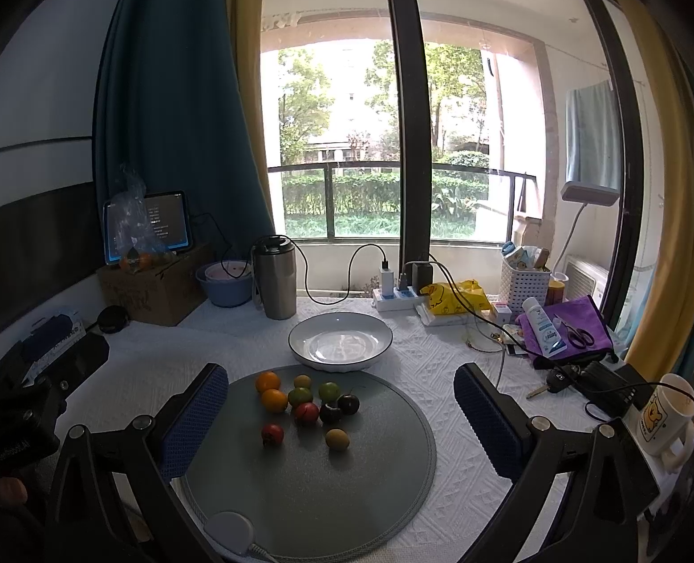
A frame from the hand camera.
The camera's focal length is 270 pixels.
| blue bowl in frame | Yep. |
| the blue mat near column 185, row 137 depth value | Not in view. |
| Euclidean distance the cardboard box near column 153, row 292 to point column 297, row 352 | 0.355 metres. |
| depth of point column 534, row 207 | 1.814 metres. |
